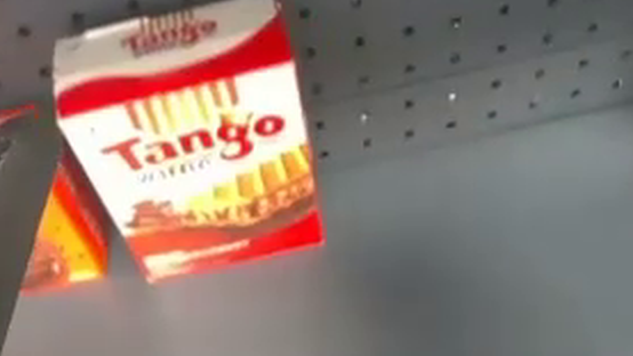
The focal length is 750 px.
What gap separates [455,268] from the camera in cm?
40.1

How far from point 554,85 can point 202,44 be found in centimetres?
22.1

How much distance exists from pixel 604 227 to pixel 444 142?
0.337ft

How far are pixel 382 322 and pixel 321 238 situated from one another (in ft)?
0.198

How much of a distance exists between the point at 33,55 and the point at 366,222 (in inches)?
7.83

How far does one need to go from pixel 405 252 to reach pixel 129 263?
0.157 meters

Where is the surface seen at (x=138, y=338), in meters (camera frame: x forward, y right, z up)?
(0.394, -0.095, -0.086)

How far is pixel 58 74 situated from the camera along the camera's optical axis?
1.020 ft

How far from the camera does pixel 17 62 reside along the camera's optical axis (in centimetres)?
34.9

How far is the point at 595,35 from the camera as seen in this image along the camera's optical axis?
0.410 meters

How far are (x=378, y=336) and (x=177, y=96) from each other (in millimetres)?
163

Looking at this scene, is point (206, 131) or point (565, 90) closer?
point (206, 131)

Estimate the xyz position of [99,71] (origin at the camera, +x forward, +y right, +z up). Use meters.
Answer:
(0.310, -0.091, 0.045)

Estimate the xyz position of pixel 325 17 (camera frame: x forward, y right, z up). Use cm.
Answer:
(36.7, 0.5, 7.9)

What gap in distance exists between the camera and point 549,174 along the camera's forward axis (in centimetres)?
43.4

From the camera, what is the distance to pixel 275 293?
403 mm

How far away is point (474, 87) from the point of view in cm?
42.3

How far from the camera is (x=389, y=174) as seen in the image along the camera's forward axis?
446mm

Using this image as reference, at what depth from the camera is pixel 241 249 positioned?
408 mm
